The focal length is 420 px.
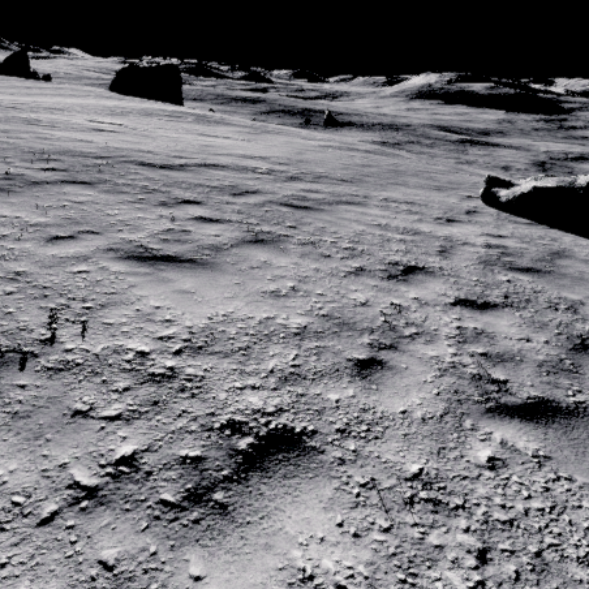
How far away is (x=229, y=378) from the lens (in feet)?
10.5

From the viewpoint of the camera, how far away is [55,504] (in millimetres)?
2070

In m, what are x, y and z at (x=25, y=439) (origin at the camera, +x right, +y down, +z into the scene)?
(-1.57, 0.84, 2.37)

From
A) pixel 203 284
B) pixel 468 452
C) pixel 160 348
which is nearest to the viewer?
pixel 468 452

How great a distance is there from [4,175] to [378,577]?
8.57m

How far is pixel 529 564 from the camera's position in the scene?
235 cm

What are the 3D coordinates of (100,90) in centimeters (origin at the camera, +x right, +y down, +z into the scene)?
(-2986, -3150, 5974)

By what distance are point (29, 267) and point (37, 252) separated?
46cm

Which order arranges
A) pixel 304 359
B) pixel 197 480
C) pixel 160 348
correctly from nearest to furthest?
pixel 197 480
pixel 160 348
pixel 304 359

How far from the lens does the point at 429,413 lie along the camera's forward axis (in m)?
3.29

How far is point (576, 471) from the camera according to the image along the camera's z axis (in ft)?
10.0

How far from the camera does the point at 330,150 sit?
1886cm

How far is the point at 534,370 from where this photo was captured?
4.18 m

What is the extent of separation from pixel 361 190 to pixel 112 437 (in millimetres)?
9955

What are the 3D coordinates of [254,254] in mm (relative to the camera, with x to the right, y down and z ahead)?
(-559, -560, 5662)

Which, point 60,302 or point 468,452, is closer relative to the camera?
point 468,452

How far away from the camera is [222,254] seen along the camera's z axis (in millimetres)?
5471

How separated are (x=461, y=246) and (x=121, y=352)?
20.7ft

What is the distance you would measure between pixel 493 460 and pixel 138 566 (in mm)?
2277

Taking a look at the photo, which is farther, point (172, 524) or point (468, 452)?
point (468, 452)

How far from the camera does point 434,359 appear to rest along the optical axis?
4.03 metres

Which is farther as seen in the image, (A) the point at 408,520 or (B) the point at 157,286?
(B) the point at 157,286

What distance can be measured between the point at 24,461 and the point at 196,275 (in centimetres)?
278
